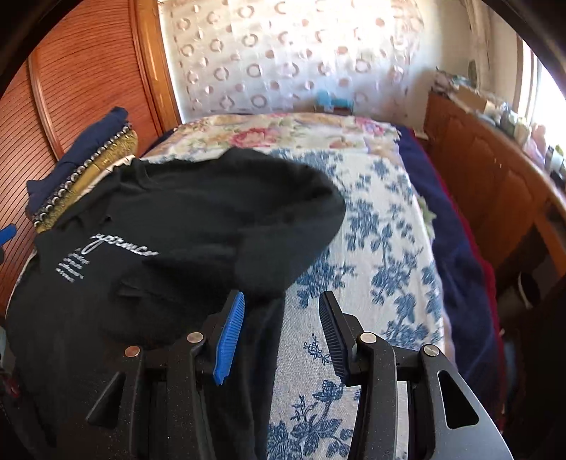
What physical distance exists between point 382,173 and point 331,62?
5.514ft

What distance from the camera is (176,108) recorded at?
1.689 m

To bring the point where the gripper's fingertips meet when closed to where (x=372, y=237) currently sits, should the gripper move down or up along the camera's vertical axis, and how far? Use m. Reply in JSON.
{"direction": "up", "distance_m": 0.046}

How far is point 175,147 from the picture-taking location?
0.959 m

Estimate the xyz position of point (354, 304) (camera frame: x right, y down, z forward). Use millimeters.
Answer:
(62, 49, 176)

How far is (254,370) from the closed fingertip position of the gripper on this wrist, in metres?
0.059

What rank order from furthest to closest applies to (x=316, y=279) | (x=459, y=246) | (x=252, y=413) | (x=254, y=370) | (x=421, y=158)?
1. (x=421, y=158)
2. (x=459, y=246)
3. (x=316, y=279)
4. (x=254, y=370)
5. (x=252, y=413)

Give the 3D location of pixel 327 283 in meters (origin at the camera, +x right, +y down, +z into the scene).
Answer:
(0.041, 0.033, 0.191)

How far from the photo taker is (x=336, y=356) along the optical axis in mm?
81

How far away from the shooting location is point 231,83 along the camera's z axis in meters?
1.521

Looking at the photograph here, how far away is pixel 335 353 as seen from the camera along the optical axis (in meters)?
0.082

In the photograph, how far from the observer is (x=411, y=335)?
0.153m

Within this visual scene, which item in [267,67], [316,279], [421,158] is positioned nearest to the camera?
[316,279]

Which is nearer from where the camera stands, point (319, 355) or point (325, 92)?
point (319, 355)

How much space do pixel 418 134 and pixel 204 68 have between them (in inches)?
76.31

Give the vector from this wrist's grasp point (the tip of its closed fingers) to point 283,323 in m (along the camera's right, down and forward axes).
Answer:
(0.001, 0.025, 0.040)

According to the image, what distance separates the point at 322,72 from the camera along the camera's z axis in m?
1.367

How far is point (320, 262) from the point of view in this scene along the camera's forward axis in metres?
0.206

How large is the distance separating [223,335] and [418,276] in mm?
191

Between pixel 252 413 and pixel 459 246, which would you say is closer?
pixel 252 413

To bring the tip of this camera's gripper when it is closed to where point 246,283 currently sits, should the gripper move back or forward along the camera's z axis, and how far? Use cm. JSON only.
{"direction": "forward", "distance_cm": 4.3}

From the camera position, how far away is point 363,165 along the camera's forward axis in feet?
1.045

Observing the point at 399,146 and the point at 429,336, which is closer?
the point at 429,336

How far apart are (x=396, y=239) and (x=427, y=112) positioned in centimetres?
192.6

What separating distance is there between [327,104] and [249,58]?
0.767 metres

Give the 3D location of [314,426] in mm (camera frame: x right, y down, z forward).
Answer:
(23, 124, 114)

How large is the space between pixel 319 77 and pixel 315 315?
1.905 m
